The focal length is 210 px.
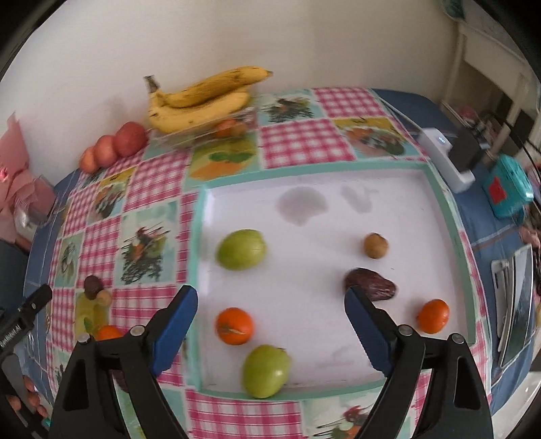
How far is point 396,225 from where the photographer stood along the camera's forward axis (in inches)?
8.02

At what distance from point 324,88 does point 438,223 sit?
0.344 metres

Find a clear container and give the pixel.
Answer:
[203, 135]

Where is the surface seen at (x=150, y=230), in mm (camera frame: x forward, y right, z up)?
(259, -168, 3)

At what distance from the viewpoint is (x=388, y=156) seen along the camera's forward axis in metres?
0.242

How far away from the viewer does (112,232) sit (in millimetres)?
271

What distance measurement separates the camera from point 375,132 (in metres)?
0.276

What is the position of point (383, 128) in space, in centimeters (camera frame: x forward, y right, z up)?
(28.3, 19.6, 17.8)

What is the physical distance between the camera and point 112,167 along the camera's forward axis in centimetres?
36.2

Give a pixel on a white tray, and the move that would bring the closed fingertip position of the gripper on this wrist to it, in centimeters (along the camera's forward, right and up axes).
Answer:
[440, 202], offset (5.7, 20.5, 7.3)

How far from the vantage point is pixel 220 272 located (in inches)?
8.38

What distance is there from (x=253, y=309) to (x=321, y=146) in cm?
22.8

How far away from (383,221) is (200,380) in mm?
253

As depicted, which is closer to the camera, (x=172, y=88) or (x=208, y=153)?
(x=208, y=153)

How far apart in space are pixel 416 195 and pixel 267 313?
0.229 metres

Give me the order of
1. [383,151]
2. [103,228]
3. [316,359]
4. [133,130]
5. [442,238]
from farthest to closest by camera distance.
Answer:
[133,130]
[103,228]
[383,151]
[442,238]
[316,359]

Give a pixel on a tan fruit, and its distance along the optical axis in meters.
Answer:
(375,245), 0.178 meters

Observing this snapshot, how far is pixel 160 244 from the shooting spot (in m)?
0.246

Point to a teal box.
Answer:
(507, 185)

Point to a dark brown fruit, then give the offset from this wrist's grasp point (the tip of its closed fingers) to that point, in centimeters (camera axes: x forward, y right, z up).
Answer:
(374, 285), offset (2.8, 8.9, -1.0)

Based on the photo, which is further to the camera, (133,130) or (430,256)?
(133,130)

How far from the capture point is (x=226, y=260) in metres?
0.189
